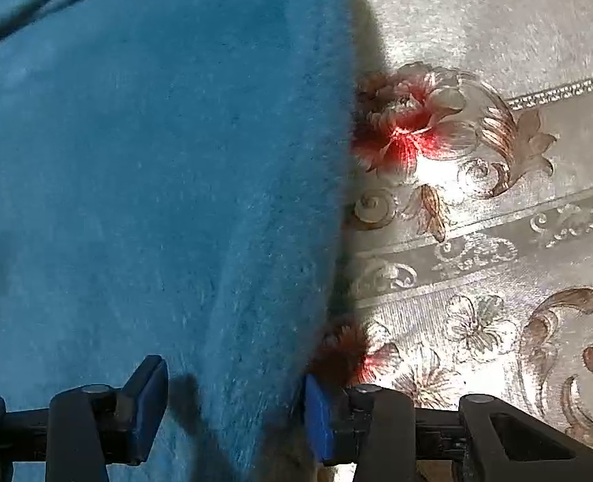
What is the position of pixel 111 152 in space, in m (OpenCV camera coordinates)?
(-0.085, -0.042, 0.223)

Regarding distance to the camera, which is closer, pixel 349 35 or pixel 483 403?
pixel 483 403

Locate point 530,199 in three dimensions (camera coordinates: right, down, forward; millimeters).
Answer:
(83, -14, 167)

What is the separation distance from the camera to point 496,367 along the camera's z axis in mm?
146

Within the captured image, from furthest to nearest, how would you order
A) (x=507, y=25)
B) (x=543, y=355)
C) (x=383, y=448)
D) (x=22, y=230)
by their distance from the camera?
(x=22, y=230)
(x=507, y=25)
(x=543, y=355)
(x=383, y=448)

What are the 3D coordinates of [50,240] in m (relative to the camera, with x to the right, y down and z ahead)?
(-0.112, 0.000, 0.214)

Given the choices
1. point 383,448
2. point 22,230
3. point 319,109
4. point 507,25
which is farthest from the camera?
point 22,230

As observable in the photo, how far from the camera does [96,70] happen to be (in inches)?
10.08

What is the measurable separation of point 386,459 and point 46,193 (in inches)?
8.41

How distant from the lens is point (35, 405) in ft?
0.592

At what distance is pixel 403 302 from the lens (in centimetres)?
16.6

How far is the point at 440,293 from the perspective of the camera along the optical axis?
164mm

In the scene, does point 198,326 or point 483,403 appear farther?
point 198,326

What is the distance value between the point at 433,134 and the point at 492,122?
0.079 ft

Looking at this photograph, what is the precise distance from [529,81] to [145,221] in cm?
16.8

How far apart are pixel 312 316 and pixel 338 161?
5.5cm

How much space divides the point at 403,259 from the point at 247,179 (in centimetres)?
6.5

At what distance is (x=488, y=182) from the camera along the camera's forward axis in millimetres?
174

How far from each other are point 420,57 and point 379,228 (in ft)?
0.265

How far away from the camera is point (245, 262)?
13.4 centimetres

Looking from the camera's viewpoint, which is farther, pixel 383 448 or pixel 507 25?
pixel 507 25

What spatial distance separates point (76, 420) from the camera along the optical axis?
77 mm

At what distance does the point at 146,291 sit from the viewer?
18.7 centimetres
